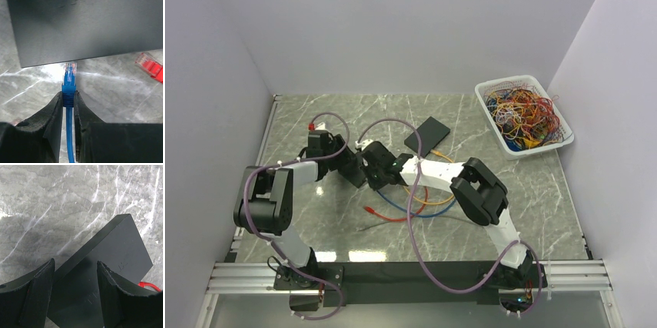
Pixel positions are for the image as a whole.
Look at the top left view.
* **line length the red plug near (156,71) to the blue plug near (70,75):** 8 centimeters
* **the blue plug near (70,75) observed depth:** 14 centimeters
* **shallower of point (18,86) and the switch near (102,18):** the switch near (102,18)
